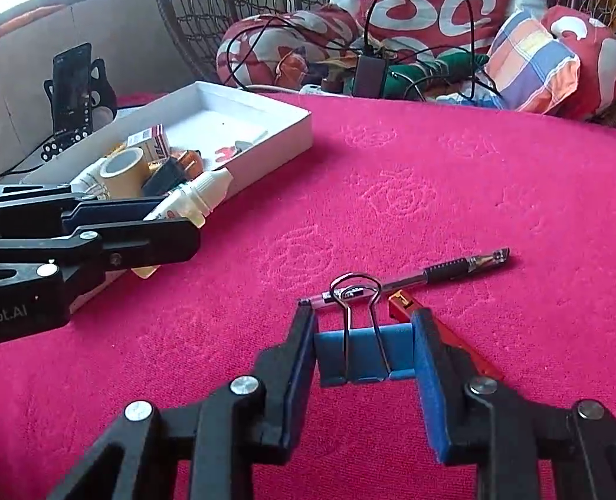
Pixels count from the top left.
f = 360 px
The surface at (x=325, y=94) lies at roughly forty-eight centimetres from the camera.
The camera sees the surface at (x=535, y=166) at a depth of twenty-nine centimetres.
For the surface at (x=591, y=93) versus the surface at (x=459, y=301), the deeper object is the surface at (x=591, y=93).
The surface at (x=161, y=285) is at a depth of twenty-six centimetres.
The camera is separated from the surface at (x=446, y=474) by fourteen centimetres.
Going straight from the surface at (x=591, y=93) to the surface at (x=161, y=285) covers fifty centimetres.
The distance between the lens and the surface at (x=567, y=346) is seventeen centimetres.
